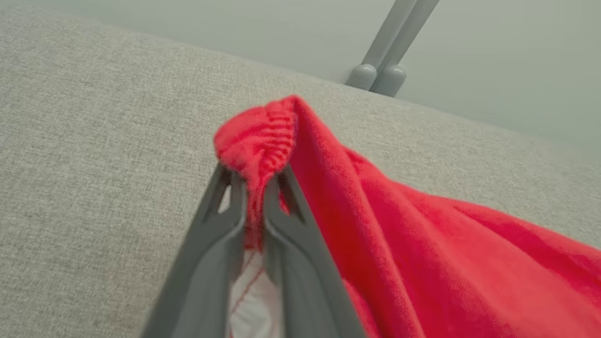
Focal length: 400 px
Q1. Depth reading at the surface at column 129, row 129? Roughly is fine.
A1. It's roughly 206 mm from the lens.

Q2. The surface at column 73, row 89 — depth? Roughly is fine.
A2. Approximately 211 mm.

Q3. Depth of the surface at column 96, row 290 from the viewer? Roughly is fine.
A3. Maybe 147 mm.

